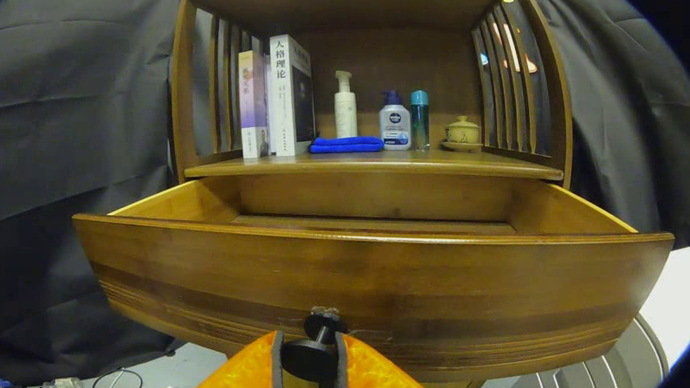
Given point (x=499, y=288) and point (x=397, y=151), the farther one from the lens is point (x=397, y=151).
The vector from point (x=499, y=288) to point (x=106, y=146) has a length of 106 centimetres.
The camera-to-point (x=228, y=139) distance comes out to 52 centimetres.
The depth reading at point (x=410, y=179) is 43 centimetres.
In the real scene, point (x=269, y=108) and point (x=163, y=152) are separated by 57 centimetres, point to point.
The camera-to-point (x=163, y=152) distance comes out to 83 centimetres.
